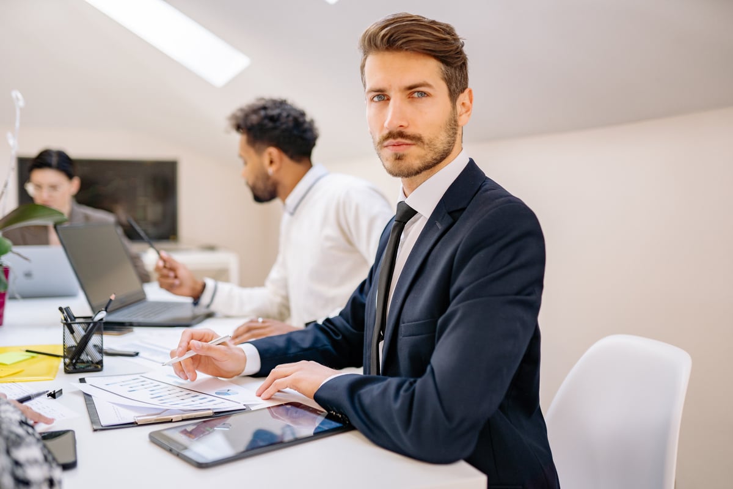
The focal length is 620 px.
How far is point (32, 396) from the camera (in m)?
1.109
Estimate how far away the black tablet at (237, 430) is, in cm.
92.8
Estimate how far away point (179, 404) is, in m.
1.116
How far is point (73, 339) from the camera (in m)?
1.354
